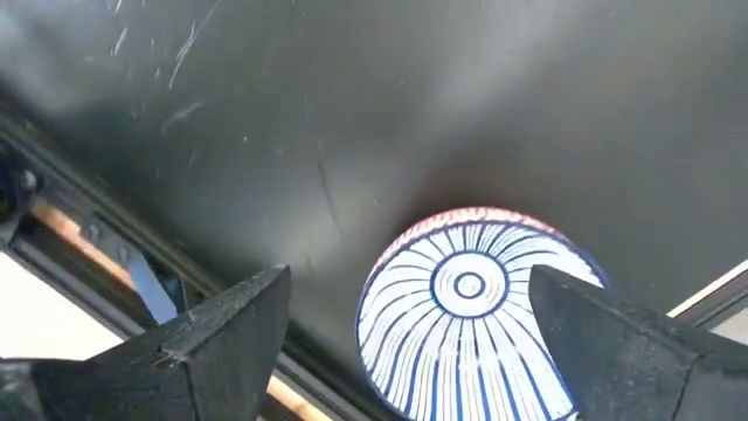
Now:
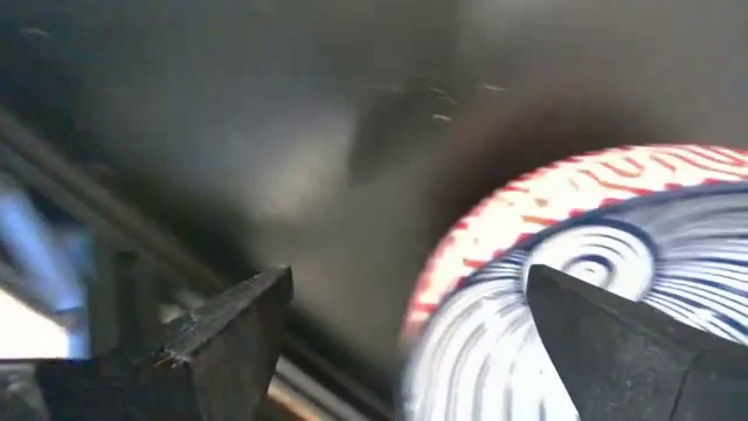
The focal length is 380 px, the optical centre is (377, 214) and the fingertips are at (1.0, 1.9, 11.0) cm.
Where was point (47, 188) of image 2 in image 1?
[155, 256]
